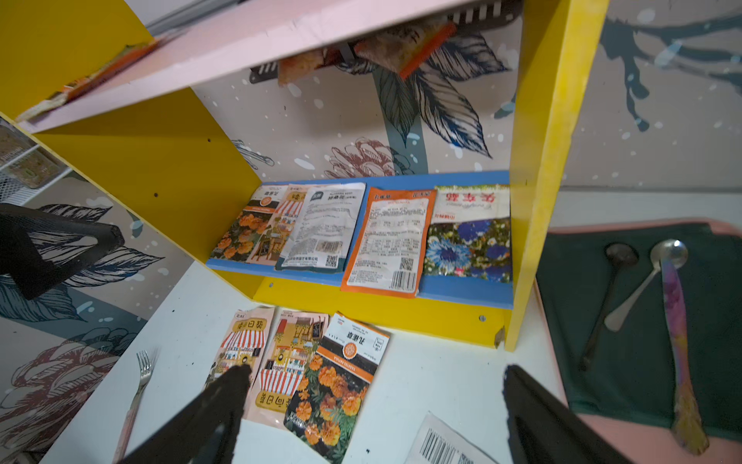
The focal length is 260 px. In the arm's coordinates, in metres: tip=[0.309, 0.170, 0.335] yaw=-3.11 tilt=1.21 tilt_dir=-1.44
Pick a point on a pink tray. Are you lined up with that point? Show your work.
Pink tray: pixel (642, 438)
Spot straight below the gripper: (443, 452)
Error right in the picture ~ 0.215 m
Error up in the picture ~ 0.008 m
Picture right, in the arm's axes = (cos(yaw), sin(yaw)) = (cos(-3.11), sin(-3.11)) = (-1.000, -0.032)
Picture up, in the arm's axes = (-sin(yaw), cos(yaw)) = (0.032, -1.000)
Move = error right * picture right + error up * picture up = 0.215 * (-1.000, -0.032) + 0.008 * (0.032, -1.000) = (-0.215, -0.015) m
Target = tip + move = (0.309, 0.170) + (-0.215, -0.015) = (0.094, 0.155) m
Length of the move = sqrt((-0.215)**2 + (-0.015)**2) = 0.216 m
Lined up (within 0.02 m)? 0.216 >= 0.02, so no
